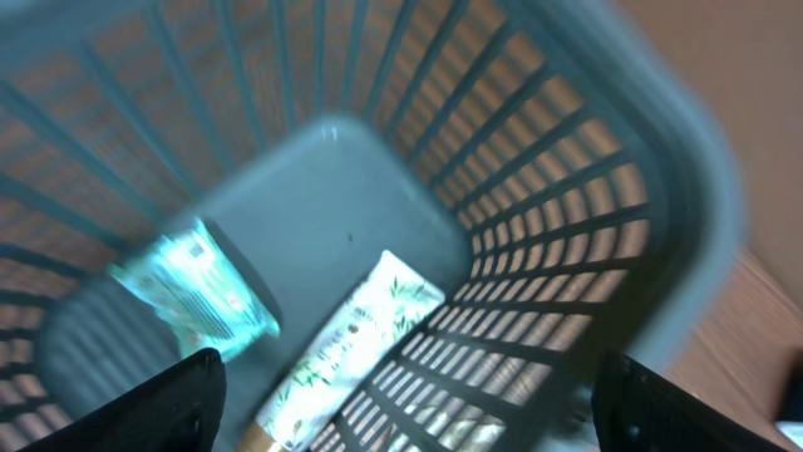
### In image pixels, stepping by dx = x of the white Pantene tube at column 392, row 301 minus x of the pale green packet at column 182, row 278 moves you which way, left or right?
right

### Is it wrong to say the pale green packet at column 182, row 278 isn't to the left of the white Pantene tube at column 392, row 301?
yes

